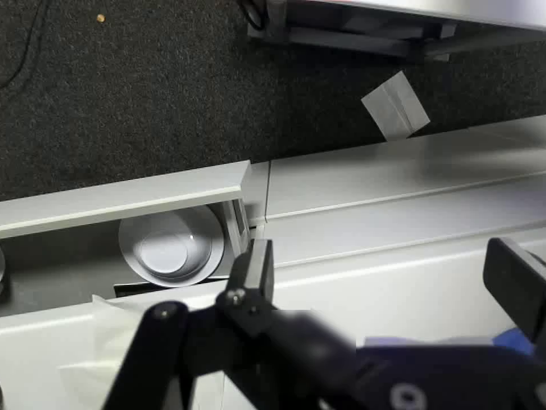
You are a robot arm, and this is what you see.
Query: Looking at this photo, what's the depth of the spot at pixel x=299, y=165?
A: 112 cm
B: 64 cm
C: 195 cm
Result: A
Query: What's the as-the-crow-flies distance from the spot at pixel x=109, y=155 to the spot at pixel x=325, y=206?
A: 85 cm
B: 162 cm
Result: A
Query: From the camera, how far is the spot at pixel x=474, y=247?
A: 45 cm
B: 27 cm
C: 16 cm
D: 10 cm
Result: A
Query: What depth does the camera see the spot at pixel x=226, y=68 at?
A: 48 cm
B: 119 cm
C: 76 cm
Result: B
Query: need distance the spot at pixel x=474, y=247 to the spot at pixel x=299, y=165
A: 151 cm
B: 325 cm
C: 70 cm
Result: C
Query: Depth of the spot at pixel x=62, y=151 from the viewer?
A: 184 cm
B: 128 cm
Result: B
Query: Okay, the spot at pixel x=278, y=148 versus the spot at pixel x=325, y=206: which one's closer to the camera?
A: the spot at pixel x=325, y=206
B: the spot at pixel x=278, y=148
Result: A
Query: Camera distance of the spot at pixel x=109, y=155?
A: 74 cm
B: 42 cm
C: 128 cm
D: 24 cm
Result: C
